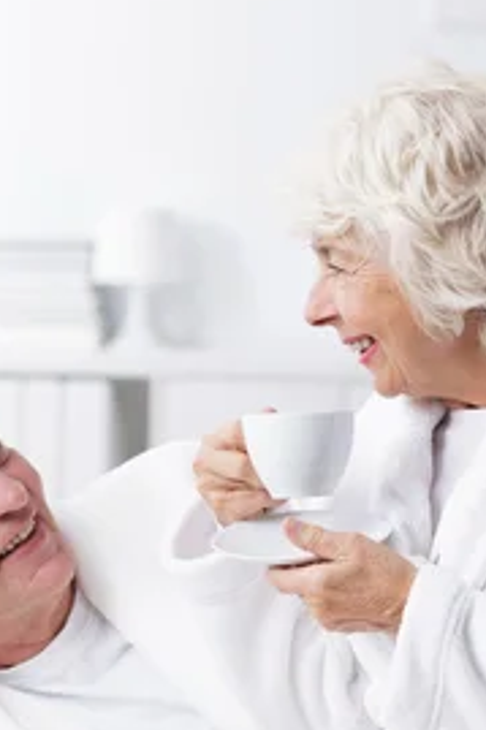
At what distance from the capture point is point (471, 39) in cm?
421

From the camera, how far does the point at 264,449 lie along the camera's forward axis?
1.94 meters

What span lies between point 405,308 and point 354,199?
0.12m

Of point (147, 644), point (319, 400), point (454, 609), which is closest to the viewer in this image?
point (454, 609)

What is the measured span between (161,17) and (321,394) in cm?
90

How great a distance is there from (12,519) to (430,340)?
1.58 ft

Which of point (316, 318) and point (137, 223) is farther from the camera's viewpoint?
point (137, 223)

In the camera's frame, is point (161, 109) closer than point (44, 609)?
No

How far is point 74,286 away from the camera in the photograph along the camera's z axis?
4.04 m

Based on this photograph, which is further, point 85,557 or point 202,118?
point 202,118

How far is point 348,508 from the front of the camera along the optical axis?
2.19 m

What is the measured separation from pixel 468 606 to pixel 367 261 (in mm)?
367

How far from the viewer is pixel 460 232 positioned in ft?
6.75

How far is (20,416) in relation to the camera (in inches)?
154

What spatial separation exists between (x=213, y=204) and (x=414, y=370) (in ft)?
7.07

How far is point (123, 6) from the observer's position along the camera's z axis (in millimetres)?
4238

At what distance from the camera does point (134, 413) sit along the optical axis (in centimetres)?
399

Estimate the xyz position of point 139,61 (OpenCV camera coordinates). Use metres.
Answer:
(-0.21, -0.61, 4.25)

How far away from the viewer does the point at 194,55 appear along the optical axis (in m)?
4.24

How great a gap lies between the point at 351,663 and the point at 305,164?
520 millimetres

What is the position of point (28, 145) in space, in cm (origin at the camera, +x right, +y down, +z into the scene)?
(-43, -44, 427)

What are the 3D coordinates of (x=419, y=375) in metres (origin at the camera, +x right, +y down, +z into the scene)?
(0.18, 0.01, 2.15)

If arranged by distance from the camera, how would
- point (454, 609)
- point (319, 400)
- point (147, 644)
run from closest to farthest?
point (454, 609) < point (147, 644) < point (319, 400)
